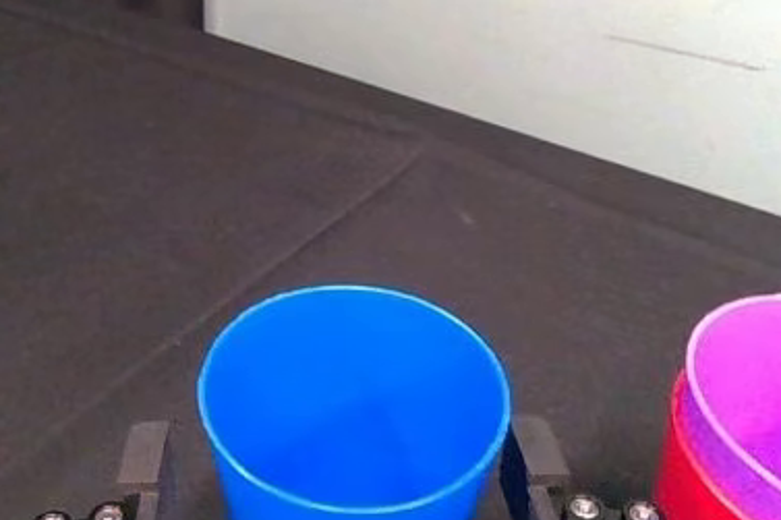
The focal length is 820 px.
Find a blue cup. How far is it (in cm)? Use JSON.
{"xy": [355, 454], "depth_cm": 21.7}
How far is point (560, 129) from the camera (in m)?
0.74
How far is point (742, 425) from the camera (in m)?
0.19
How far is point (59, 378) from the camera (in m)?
0.28
